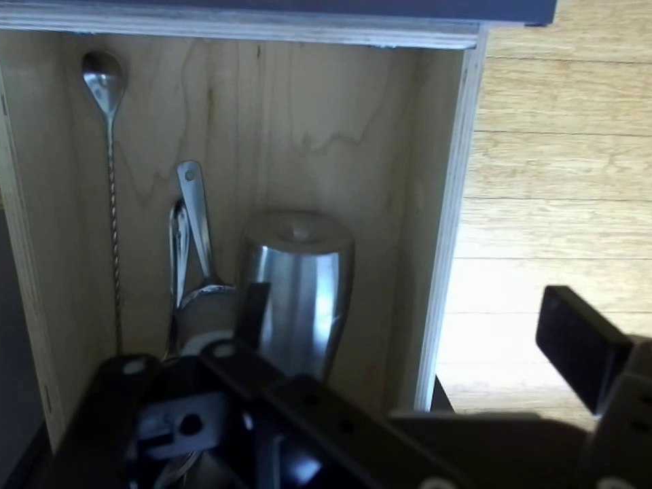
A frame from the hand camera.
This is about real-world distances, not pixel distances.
Work out how far the point at 471,390 is from the point at 223,425. Roughly is fine.
Just about 117 cm.
Which is closer to the camera if you compare the point at 471,390 and the point at 223,425?
The point at 223,425.
For this photo, is the point at 223,285 or the point at 596,297 closer to the camera?
It's the point at 223,285.
